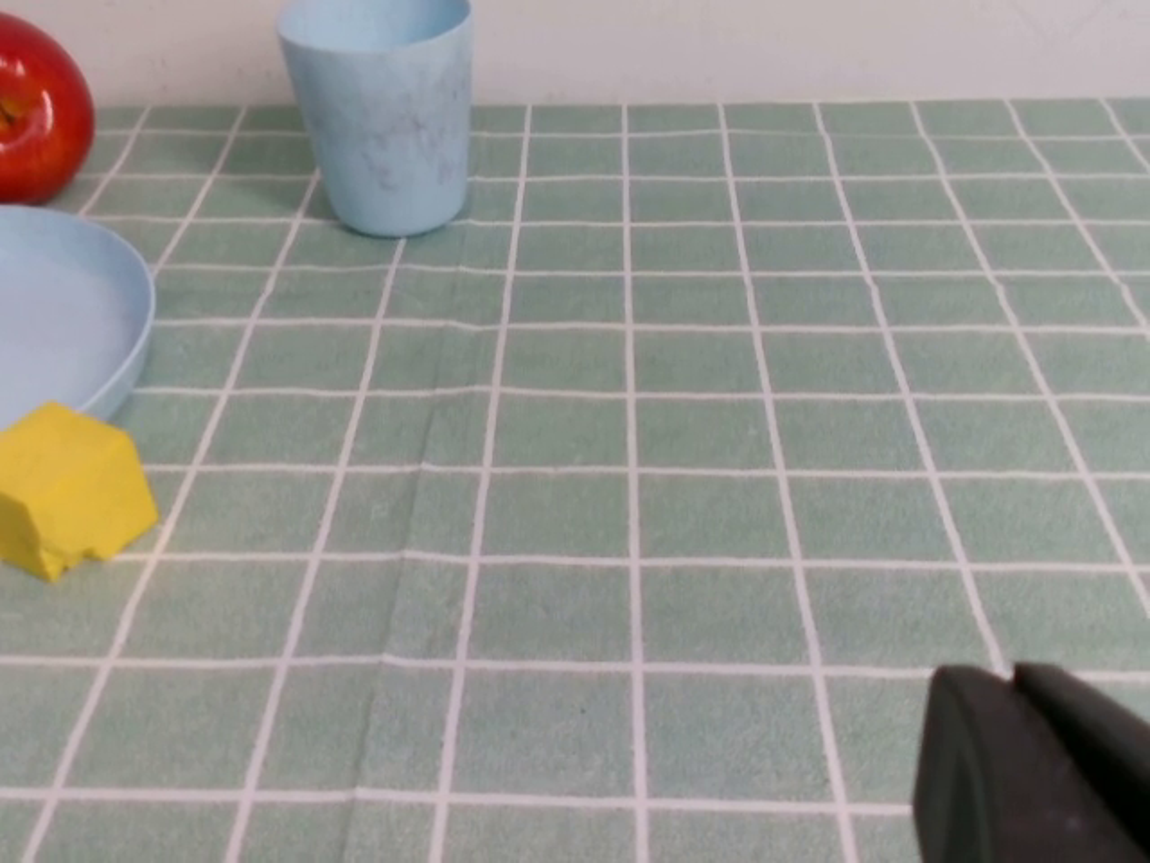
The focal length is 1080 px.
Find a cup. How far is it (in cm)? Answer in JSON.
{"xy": [380, 108], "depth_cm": 43.3}
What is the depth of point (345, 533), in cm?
33.6
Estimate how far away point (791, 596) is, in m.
0.32
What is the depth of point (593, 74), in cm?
56.4
